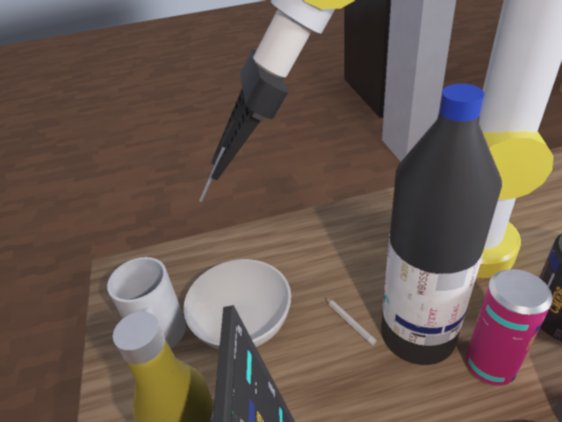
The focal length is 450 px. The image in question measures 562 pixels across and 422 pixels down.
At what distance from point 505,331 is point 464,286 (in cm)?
5.4

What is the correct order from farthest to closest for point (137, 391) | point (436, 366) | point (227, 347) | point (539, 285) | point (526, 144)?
point (436, 366), point (526, 144), point (539, 285), point (137, 391), point (227, 347)

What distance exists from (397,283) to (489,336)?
0.332ft

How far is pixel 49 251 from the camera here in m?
1.937

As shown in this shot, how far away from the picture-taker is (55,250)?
76.44 inches

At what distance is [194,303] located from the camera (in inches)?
22.08

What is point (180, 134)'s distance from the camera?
2.601 meters

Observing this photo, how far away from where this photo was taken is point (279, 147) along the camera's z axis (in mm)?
2406

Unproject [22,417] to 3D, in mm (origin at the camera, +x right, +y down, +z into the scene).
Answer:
(-794, 632, 1376)

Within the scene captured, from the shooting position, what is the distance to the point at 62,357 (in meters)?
1.526

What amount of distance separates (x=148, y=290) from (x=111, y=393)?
0.124 meters

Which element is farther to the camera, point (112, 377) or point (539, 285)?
point (112, 377)

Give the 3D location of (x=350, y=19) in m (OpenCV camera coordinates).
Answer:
(0.407, -1.113, 2.612)

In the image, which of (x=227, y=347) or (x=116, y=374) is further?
(x=116, y=374)

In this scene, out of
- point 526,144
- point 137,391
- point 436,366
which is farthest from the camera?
point 436,366

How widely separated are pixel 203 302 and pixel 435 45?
1624mm

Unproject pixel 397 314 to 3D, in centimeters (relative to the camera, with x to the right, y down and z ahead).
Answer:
(12.4, 11.0, 47.6)

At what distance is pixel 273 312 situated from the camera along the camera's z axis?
0.570 metres

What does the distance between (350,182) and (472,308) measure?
5.190 ft

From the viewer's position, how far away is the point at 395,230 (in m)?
0.418

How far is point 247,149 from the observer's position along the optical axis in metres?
2.415

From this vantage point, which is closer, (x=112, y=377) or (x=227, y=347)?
(x=227, y=347)

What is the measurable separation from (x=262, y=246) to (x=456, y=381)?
31.6cm
